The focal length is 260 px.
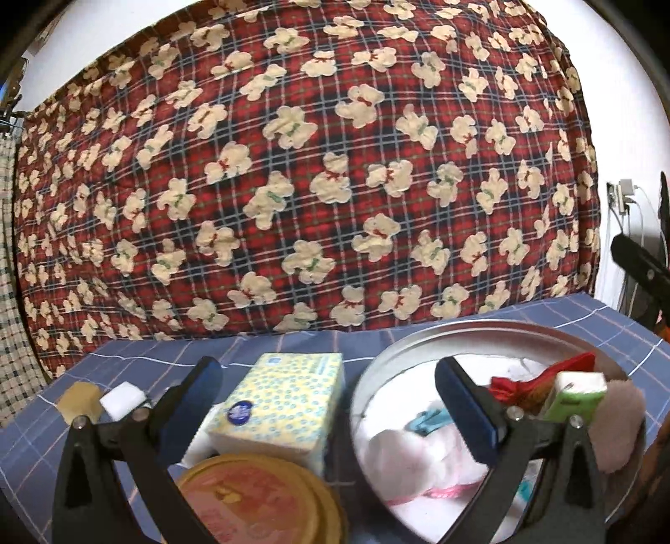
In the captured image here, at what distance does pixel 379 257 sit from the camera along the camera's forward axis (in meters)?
0.392

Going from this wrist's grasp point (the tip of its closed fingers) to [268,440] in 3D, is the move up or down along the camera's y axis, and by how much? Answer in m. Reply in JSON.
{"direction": "down", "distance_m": 0.074}

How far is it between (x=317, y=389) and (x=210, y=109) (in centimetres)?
43.0

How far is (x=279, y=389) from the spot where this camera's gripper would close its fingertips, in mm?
105

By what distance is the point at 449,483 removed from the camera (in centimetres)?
11.5

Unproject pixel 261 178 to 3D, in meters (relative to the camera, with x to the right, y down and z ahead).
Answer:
(-0.096, -0.156, 0.341)

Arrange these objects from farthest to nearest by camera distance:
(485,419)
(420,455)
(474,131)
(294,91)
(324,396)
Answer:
(474,131), (294,91), (324,396), (420,455), (485,419)

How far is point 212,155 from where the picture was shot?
1.071ft

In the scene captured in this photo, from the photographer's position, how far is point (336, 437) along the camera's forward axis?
20.4cm

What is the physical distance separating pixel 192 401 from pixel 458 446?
0.163 metres

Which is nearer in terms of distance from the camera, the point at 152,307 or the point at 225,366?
the point at 225,366

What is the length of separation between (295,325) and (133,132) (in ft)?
1.611

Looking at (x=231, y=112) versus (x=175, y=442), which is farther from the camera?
(x=231, y=112)

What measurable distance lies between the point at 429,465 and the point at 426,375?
0.470ft

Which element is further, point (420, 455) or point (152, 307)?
point (152, 307)

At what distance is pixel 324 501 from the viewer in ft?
0.351

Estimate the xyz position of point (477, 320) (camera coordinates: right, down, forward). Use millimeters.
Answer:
(178, 41, 266)

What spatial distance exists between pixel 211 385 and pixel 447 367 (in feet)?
0.332

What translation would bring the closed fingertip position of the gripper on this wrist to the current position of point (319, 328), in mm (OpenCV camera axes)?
(-14, 37, 304)

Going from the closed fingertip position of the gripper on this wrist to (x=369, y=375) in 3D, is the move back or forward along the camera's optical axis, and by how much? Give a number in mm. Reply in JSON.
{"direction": "forward", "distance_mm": 79}

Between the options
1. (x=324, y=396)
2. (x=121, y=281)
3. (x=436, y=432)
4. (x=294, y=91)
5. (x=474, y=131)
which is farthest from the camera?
(x=121, y=281)

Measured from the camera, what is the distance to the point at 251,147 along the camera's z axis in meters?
0.326

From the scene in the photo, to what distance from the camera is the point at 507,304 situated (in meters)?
0.427

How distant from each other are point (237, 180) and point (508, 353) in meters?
0.441

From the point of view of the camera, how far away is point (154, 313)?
1.371ft

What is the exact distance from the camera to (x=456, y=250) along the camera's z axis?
1.314ft

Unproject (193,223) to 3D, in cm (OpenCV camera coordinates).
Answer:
(-21.1, -9.9, 35.5)
